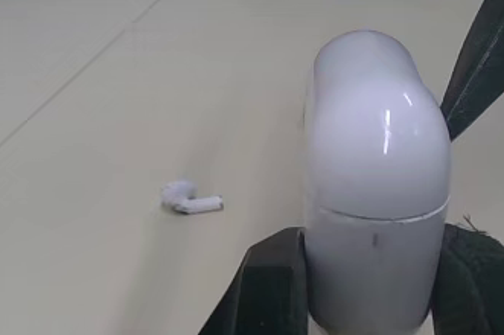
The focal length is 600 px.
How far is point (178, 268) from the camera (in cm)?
25.0
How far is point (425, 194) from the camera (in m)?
0.077
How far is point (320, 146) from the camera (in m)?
0.079
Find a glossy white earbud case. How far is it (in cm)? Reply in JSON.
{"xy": [376, 194], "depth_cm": 7.5}
